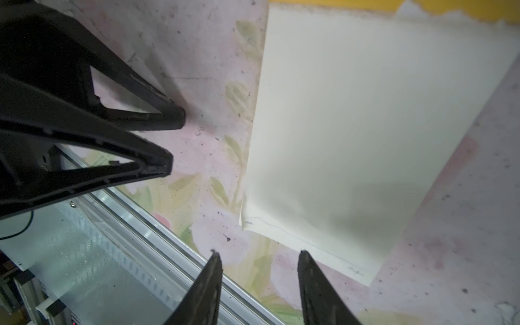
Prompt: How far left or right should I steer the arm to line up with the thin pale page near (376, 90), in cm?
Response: 5.6 cm to the right

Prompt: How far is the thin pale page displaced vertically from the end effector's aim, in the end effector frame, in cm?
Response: 7.6 cm up

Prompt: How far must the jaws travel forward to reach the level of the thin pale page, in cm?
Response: ~3.0 cm

